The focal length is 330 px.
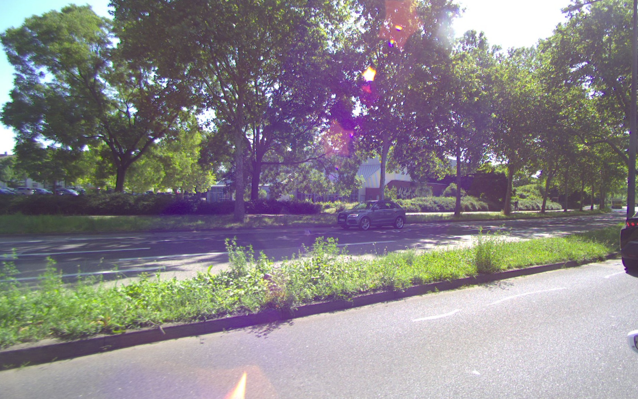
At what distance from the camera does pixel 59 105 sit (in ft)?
66.3

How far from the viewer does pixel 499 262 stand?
7.30 m

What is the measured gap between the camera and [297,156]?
92.5 feet

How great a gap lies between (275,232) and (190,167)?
111 feet

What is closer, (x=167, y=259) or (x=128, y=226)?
(x=167, y=259)

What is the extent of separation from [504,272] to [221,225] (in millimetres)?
13065

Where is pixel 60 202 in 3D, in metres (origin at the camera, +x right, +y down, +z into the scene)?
(-16.54, 0.16, 21.45)

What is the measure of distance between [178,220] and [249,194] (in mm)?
12856

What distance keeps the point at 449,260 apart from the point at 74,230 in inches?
557

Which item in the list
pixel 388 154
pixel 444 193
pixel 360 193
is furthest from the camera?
pixel 444 193

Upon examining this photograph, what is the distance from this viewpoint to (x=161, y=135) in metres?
34.7

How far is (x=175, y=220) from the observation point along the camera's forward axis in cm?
1810

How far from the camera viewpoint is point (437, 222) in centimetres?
2236

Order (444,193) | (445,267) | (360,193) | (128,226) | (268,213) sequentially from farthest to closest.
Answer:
1. (444,193)
2. (360,193)
3. (268,213)
4. (128,226)
5. (445,267)

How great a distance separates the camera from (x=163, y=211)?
24.1m

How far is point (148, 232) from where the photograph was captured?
13.9 meters

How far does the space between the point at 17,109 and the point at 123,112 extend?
8.95 m

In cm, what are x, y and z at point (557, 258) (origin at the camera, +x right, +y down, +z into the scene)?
(605, 144, 843)

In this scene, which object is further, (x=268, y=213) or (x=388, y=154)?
(x=388, y=154)

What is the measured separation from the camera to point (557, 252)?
8.81 metres

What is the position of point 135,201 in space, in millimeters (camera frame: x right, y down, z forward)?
(-12882, 117, 23431)

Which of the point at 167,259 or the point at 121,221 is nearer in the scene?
the point at 167,259

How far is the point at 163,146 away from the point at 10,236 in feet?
86.8
